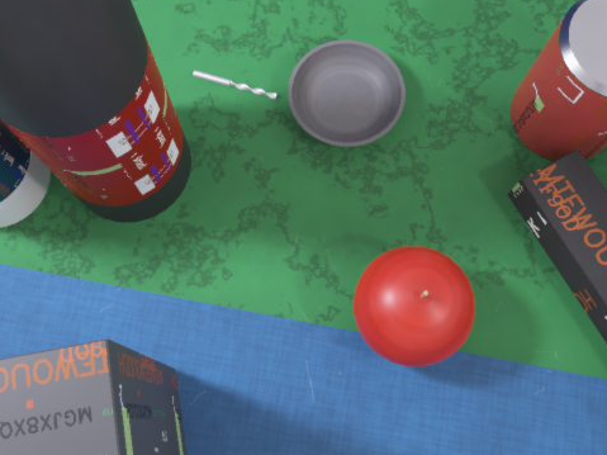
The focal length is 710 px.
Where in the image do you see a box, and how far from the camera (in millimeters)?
(42,435), 291 millimeters

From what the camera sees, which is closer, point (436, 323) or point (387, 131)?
point (436, 323)

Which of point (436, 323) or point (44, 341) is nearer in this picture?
point (436, 323)

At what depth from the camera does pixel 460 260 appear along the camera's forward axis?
0.49 meters

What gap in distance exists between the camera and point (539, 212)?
47.2 cm

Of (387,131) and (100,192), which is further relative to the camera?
(387,131)

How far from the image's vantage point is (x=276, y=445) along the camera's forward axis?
45.9 centimetres

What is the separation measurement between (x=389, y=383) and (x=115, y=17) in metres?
0.29

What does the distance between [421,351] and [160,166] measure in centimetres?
19.5

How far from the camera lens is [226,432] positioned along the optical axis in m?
0.46

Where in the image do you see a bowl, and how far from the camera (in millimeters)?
(346,93), 523 millimeters

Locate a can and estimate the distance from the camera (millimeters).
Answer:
[597, 74], 411 millimeters

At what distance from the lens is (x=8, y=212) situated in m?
0.48

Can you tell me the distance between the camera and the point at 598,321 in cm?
47.1

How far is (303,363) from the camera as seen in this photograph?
0.47 m

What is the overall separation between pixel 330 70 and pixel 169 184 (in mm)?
151

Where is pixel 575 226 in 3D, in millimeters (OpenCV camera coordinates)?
(176, -1, 463)

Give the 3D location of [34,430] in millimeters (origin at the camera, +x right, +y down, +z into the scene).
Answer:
(-111, 84, 292)

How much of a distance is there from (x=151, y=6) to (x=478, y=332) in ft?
1.13

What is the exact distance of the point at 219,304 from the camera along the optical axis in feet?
1.59
